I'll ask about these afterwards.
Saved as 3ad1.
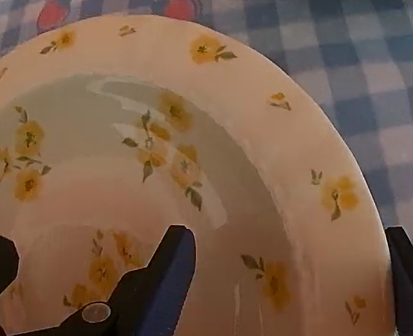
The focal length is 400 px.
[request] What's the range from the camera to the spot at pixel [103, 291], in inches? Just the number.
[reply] 5.5
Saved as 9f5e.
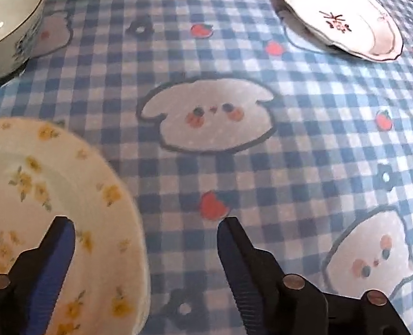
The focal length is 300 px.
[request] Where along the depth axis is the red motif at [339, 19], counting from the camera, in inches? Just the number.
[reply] 12.8
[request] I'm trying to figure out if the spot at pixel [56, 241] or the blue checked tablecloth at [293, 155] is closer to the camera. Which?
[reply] spot at pixel [56, 241]
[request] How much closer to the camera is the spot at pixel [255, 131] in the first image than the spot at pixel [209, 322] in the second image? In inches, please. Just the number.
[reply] 2.8
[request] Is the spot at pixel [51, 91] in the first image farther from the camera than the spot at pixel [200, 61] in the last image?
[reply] nope
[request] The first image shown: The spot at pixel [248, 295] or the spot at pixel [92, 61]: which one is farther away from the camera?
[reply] spot at pixel [92, 61]
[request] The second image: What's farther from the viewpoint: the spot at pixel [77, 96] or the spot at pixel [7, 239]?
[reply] spot at pixel [77, 96]
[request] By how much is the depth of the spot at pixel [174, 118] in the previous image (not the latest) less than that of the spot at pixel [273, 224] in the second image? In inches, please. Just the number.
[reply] 3.5
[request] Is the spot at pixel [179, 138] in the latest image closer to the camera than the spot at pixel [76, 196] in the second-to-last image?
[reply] nope
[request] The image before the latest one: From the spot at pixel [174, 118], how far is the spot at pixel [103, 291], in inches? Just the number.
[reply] 2.7
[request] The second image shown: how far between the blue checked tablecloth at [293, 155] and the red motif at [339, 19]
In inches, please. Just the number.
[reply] 8.7
